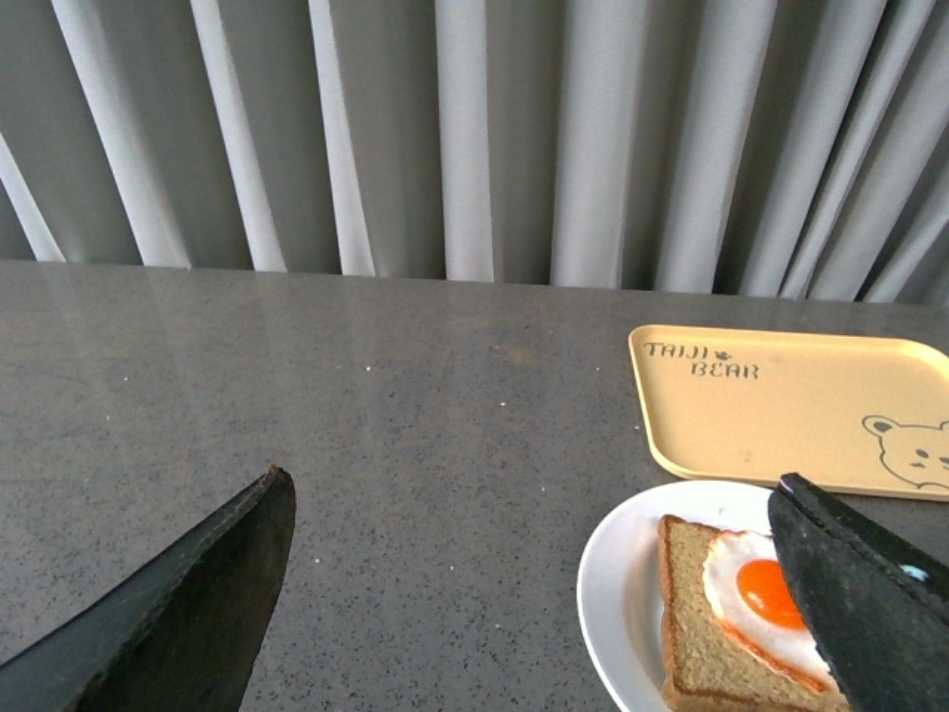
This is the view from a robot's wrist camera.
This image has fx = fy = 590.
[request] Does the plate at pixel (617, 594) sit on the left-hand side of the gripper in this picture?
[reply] nope
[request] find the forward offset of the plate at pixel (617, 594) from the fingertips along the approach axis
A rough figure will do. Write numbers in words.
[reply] fourteen centimetres
